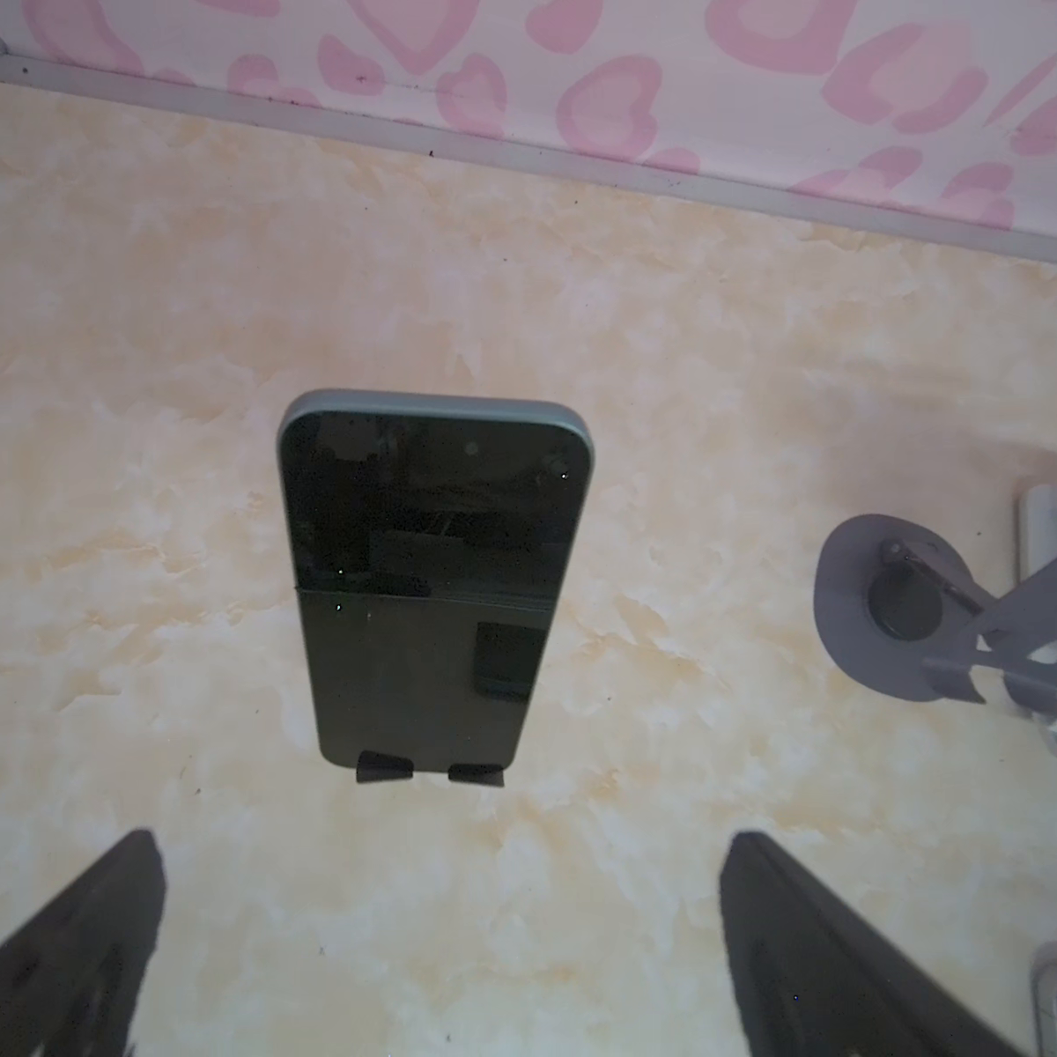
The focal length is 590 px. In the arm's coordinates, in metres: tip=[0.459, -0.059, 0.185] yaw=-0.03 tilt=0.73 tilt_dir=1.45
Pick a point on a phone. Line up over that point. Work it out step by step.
Phone: pixel (431, 490)
Spot straight below the gripper: (416, 769)
Error right in the picture ≈ -0.001 m
Error up in the picture ≈ 0.067 m
Picture right, in the arm's axes = (cos(yaw), sin(yaw)) = (cos(-0.03), sin(-0.03)) = (1.000, -0.030)
Picture up, in the arm's axes = (-sin(yaw), cos(yaw)) = (0.030, 1.000)
Move = error right × picture right + error up × picture up = -0.001 × (1.000, -0.030) + 0.067 × (0.030, 1.000) = (0.001, 0.067) m
New position = tip + move = (0.459, -0.059) + (0.001, 0.067) = (0.460, 0.008) m
Length of the move = √(0.001² + 0.067²) = 0.067 m
Lined up before moving (within 0.02 m)? 0.067 ≥ 0.02, so no
